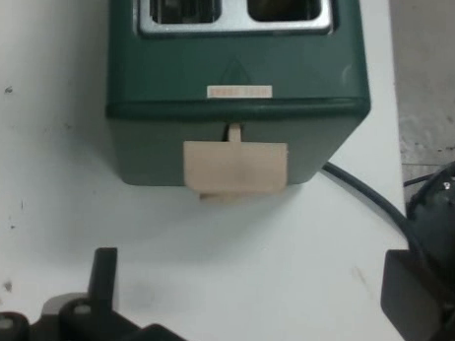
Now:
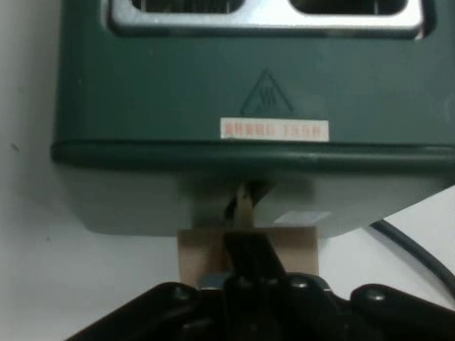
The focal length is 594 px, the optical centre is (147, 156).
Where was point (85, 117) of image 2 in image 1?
[125, 89]
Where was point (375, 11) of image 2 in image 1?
[307, 17]
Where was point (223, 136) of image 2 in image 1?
[208, 96]
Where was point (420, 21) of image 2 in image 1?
[329, 22]
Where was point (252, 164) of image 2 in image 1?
[227, 113]
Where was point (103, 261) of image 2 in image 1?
[136, 207]
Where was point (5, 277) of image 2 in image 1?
[64, 220]
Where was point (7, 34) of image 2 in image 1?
[58, 41]
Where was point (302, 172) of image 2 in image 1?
[259, 118]
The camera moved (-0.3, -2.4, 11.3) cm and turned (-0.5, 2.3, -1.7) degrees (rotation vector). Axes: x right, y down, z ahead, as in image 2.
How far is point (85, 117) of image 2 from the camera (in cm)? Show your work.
In image 1: (125, 89)
Lens distortion: small
Corrected for the turn = (125, 89) rotated by (0.5, -2.3, 1.7) degrees = (103, 83)
Disparity in y = 83 - 117 = -34 px
Pixels from centre = 83 - 156 = -73 px
Depth = (focal length * move down - pixels from centre * move ahead) / disparity = (594 * (-2.4) - (-73) * 11.3) / (-34) = (-1425.6 - (-824.9)) / (-34) = -600.7 / (-34) = 17.7 cm
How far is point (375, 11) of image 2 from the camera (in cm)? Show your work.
In image 1: (307, 17)
Lens distortion: small
Corrected for the turn = (307, 17) rotated by (0.5, -2.3, 1.7) degrees = (286, 17)
Disparity in x = 286 - 375 = -89 px
Pixels from centre = 286 - 147 = 139 px
Depth = (focal length * move right - pixels from centre * move ahead) / disparity = (594 * (-0.3) - 139 * 11.3) / (-89) = (-178.2 - 1570.7) / (-89) = -1748.9 / (-89) = 19.7 cm
